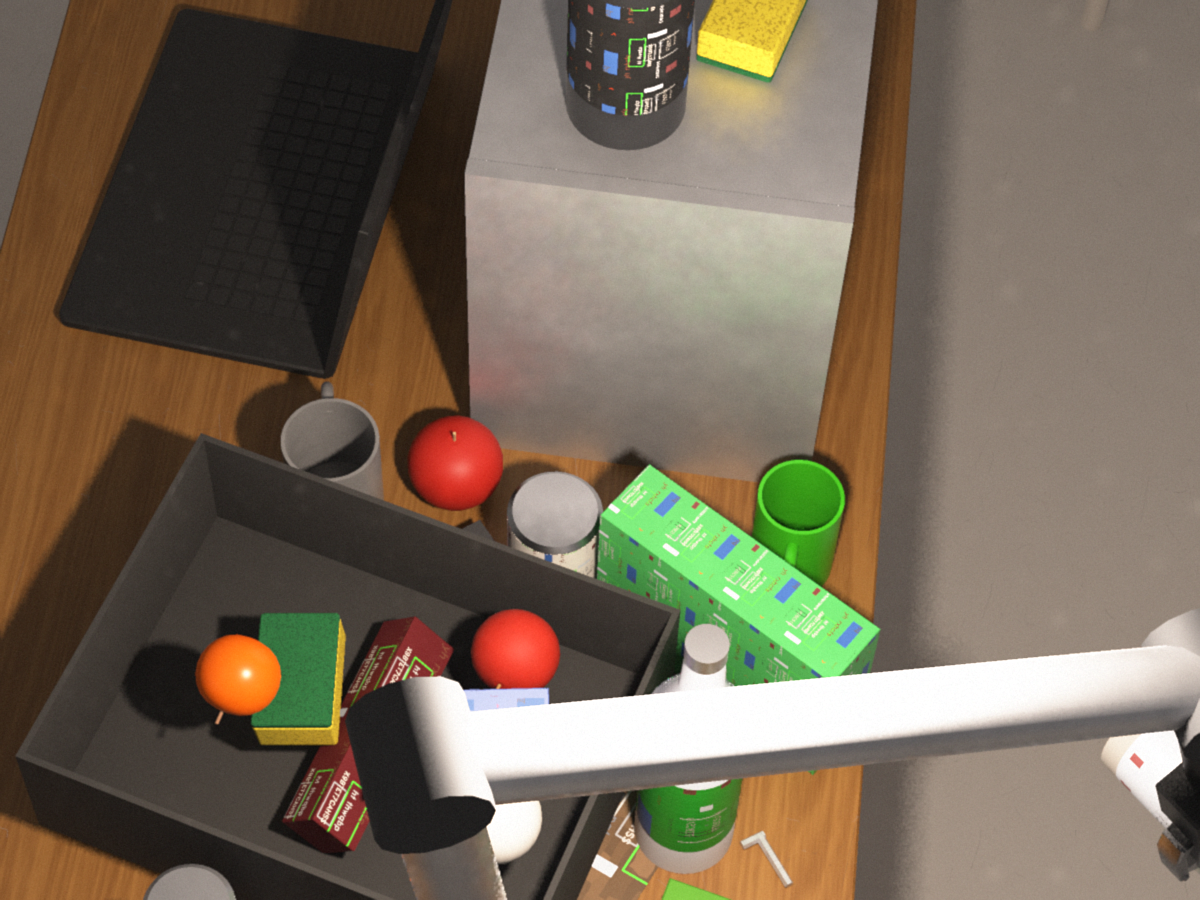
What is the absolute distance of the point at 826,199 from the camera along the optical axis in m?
2.003

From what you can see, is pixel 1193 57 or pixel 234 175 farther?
pixel 1193 57

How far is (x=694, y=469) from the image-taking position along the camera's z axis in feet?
7.553

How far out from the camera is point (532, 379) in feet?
7.288

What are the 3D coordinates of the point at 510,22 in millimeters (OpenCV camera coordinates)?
(-67, -318, 2082)

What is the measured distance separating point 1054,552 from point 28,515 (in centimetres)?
141.6

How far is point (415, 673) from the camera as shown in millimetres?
2152

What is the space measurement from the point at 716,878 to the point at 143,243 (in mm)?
748

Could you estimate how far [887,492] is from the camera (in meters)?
3.313

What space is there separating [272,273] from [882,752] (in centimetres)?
103.2

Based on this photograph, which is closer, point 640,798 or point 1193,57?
point 640,798

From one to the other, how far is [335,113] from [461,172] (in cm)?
12.5

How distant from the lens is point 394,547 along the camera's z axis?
7.192ft

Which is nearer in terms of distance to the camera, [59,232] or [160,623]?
[160,623]

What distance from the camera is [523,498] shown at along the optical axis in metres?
2.162

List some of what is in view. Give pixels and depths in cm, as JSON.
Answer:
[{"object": "laptop", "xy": [252, 192], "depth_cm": 243.1}, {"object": "sponge", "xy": [303, 679], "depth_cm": 210.3}]

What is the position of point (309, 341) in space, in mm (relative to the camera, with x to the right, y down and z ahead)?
(-244, -91, 2352)

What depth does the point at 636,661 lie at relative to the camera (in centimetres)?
218.9
